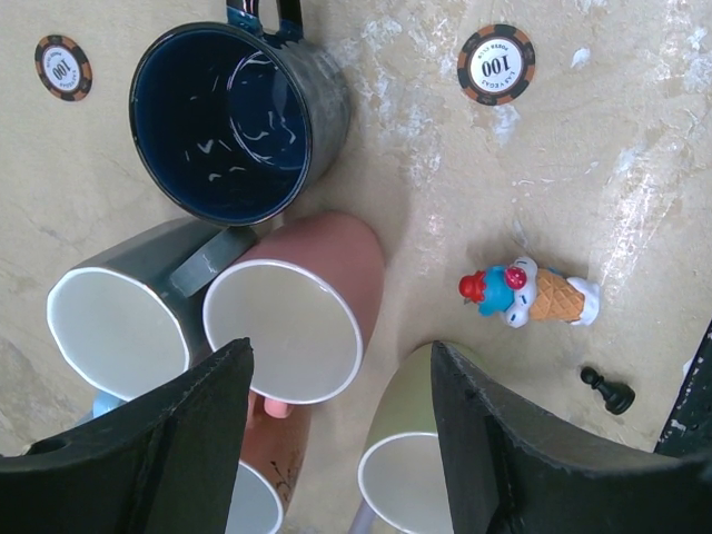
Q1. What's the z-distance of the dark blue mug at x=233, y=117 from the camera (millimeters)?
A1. 287 millimetres

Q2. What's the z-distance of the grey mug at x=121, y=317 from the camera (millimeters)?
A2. 260 millimetres

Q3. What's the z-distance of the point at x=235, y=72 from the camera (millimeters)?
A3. 272 millimetres

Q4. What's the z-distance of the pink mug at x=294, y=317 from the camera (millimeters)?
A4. 248 millimetres

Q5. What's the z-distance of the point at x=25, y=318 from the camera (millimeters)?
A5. 424 millimetres

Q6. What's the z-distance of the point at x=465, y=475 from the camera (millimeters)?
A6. 98 millimetres

